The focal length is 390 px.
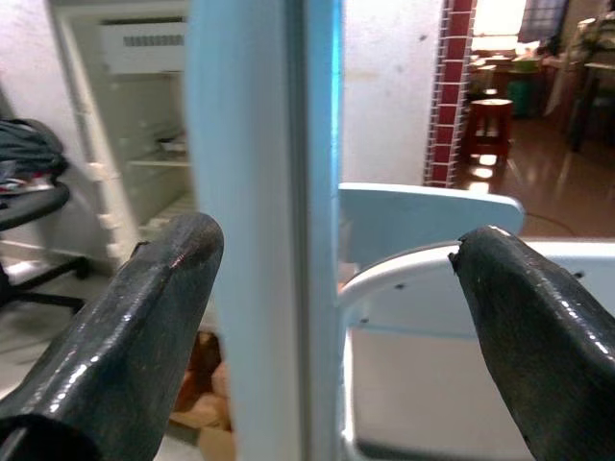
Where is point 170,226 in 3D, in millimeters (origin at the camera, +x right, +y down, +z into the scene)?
(-34, 0, 98)

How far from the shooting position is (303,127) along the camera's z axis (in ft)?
0.969

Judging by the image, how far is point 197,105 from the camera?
1.015 feet

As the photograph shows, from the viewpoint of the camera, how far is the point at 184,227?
0.306ft

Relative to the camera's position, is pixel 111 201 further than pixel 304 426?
Yes

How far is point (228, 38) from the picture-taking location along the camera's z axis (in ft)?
0.940

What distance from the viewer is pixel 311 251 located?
12.94 inches

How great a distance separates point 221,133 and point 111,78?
70.4 cm

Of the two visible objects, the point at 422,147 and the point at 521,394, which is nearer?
the point at 521,394

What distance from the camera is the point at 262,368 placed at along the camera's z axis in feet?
1.372

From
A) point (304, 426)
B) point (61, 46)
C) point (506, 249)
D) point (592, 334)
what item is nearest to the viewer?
point (592, 334)

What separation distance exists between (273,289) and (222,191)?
0.350 feet

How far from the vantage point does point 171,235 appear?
0.087 metres

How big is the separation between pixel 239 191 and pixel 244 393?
238mm

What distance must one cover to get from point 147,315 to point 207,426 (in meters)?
1.001

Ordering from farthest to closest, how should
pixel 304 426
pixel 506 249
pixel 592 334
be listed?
pixel 304 426, pixel 506 249, pixel 592 334

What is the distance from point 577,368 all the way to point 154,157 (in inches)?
39.50

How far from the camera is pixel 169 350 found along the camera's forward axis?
6.9cm

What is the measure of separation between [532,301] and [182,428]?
3.430ft

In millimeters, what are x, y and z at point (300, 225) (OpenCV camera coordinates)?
(-5, -1, 336)

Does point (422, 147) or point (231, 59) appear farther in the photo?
point (422, 147)

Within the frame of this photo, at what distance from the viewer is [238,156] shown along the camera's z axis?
1.064ft

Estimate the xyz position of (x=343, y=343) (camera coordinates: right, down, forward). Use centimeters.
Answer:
(3.8, 12.0, 39.7)
